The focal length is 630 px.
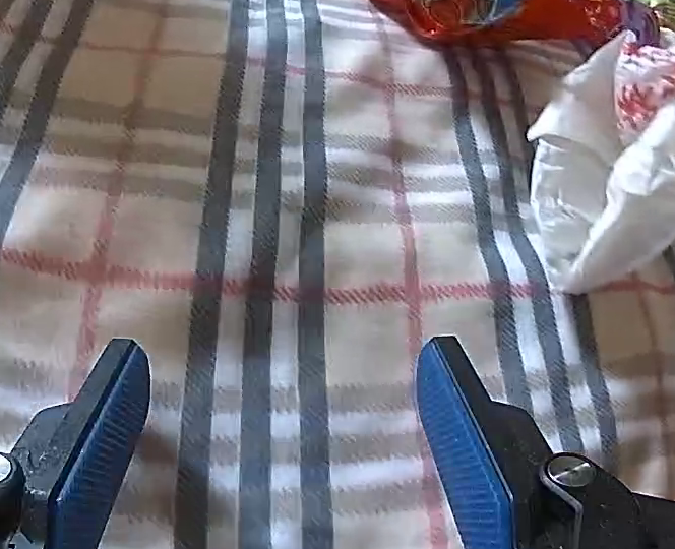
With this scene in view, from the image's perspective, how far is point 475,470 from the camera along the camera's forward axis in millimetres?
90

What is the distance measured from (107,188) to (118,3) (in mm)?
77

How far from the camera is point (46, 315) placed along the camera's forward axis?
127mm

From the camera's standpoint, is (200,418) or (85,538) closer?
(85,538)

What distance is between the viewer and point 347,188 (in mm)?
172

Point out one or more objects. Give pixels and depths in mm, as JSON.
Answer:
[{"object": "crumpled white plastic bag", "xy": [652, 156], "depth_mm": 145}, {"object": "plaid cloth", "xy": [103, 182], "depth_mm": 148}]

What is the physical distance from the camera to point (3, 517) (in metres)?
0.069

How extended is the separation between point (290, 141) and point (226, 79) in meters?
0.029

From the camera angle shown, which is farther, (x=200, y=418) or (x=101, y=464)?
(x=200, y=418)

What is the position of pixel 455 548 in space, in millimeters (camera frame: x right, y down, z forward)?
(27, 61, 129)

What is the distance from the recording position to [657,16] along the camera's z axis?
0.858 ft

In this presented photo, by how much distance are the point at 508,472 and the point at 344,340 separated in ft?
0.229

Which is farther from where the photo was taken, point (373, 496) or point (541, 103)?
point (541, 103)

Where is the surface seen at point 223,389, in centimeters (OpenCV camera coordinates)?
(-2.5, 2.6, 13.5)

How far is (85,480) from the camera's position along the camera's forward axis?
8.2 cm

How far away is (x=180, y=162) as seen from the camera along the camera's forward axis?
15.9 centimetres

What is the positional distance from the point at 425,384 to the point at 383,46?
0.135 metres

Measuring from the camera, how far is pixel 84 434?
0.086 meters
